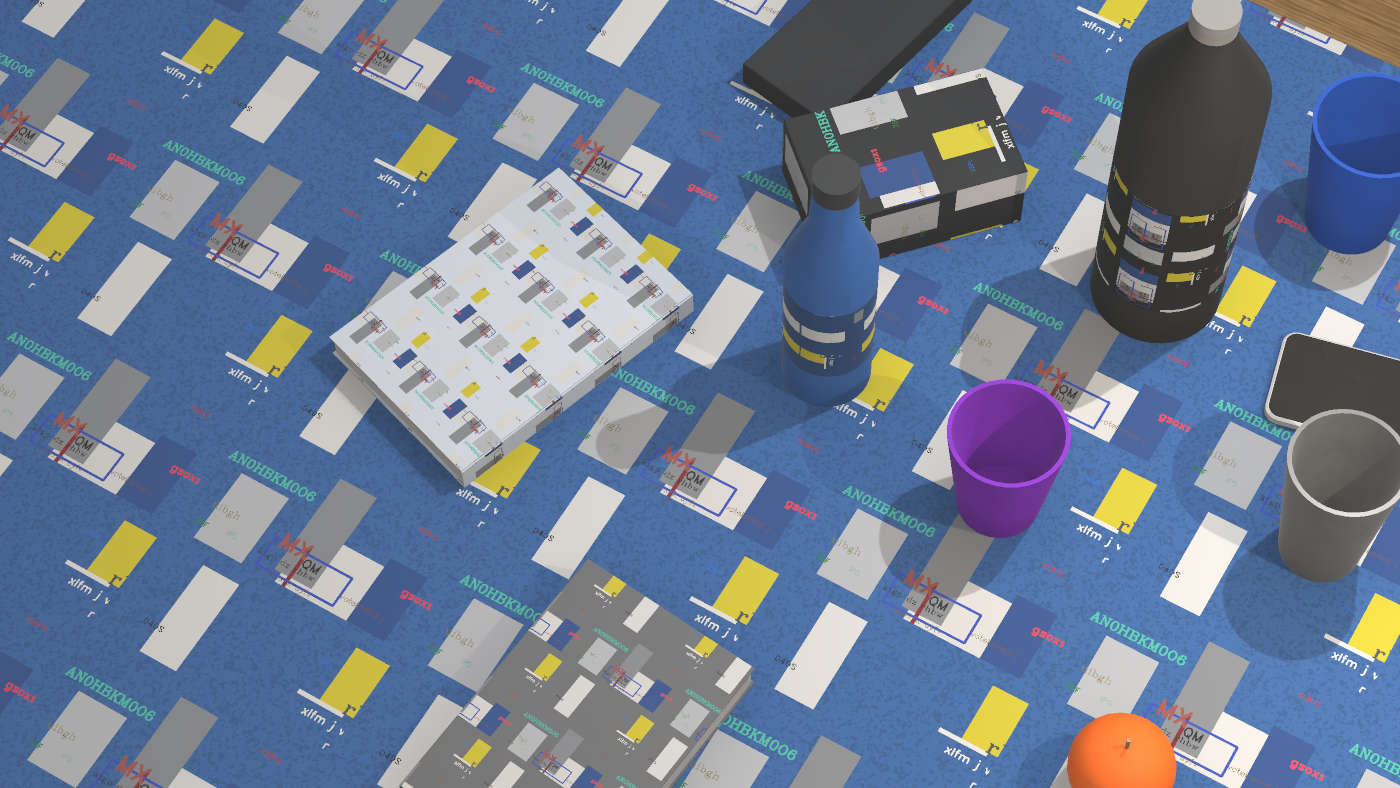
how far away is the bottle at (830, 291) from the camera in this shot
Give it in feet. Just the number.
6
Tell me how far into the scene the cup at (1005, 451) sits, measured from the camera. Give it in feet. Just the number.
7
What distance is the spot at (1384, 667) from the camera at? Give it in feet. Just the number.
7
